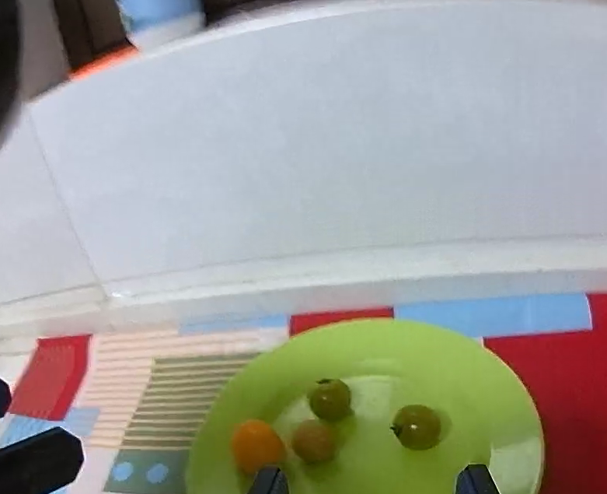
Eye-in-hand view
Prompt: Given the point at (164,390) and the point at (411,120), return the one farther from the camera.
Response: That's the point at (164,390).

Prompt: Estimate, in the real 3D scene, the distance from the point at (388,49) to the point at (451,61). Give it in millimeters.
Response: Just about 41 mm.

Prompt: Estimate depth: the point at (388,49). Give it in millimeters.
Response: About 288 mm.

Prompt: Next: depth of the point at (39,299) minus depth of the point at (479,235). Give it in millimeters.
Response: That's about 106 mm.

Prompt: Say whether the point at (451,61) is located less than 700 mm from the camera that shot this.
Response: yes

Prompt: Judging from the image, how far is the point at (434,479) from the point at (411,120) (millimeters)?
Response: Approximately 229 mm.

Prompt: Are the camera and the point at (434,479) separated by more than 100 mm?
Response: yes

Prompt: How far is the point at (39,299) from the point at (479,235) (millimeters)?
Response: Estimated: 428 mm.

